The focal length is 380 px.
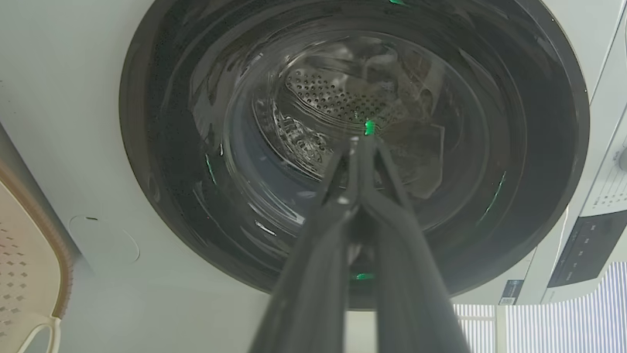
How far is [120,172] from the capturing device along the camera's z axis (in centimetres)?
53.2

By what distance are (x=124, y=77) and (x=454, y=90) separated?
0.345 meters

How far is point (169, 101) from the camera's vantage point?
16.11 inches

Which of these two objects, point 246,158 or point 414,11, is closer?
point 414,11

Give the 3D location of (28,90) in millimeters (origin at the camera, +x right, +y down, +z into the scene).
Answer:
(-340, -103, 482)

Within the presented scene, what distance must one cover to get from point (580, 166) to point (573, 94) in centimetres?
9.4

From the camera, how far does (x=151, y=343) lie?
891 millimetres

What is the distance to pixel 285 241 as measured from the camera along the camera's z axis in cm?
53.2

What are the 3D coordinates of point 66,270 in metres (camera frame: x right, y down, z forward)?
(-0.284, 0.107, 0.492)

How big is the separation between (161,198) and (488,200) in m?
0.389

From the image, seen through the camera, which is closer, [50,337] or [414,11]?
[414,11]

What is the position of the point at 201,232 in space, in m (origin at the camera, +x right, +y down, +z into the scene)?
(-0.139, 0.069, 0.517)

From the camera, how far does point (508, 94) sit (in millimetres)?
343

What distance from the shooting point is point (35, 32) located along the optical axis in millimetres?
428

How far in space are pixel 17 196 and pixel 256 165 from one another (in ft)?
0.791

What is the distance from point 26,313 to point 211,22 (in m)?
0.412

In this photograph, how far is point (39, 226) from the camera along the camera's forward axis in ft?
1.476

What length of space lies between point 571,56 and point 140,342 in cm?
90.7

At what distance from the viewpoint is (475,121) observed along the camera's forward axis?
0.399m

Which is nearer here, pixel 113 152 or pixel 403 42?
pixel 403 42

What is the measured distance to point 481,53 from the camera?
0.319 meters
